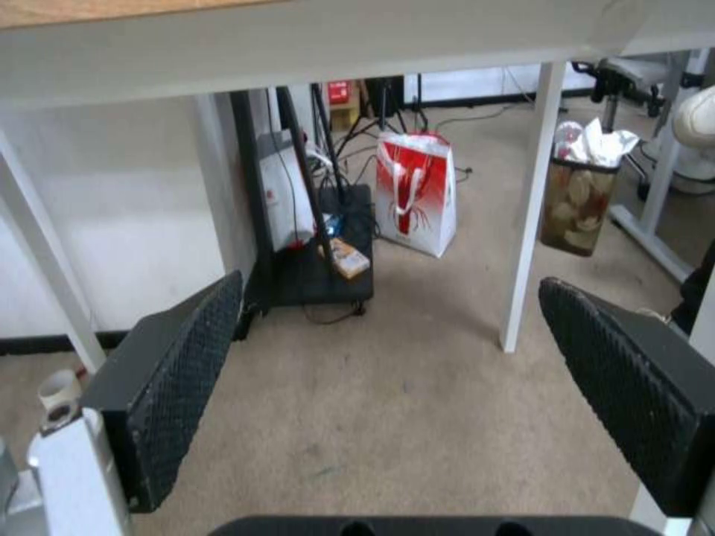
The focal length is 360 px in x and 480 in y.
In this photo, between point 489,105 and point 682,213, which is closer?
point 682,213

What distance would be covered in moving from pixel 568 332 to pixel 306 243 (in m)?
1.22

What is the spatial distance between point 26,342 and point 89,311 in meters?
0.22

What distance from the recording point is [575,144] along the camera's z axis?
122.5 centimetres

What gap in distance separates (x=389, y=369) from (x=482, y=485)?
325 mm

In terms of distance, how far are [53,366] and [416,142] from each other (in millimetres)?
1280

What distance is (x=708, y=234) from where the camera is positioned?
134.9 centimetres

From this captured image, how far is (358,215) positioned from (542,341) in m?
0.73

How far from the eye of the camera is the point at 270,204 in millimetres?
1139

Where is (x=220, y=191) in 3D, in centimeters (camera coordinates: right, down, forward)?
(-38.1, -16.1, 99.8)

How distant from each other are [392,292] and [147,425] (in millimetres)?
1143

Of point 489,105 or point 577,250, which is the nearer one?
point 577,250

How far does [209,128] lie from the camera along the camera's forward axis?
0.95 metres

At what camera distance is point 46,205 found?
3.102 feet

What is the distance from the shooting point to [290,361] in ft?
3.41

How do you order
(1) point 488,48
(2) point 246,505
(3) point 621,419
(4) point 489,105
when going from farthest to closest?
(4) point 489,105 → (2) point 246,505 → (1) point 488,48 → (3) point 621,419

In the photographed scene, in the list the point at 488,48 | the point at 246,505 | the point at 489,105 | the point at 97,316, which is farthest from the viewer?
the point at 489,105

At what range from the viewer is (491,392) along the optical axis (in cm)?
91.5

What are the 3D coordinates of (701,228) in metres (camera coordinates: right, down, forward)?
(1.316, -0.117, 1.380)

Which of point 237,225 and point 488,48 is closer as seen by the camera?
point 488,48

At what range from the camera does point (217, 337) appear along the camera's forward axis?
4.21 inches

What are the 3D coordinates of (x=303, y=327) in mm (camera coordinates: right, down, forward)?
(-170, 135, 1129)

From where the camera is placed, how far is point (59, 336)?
1.11 metres
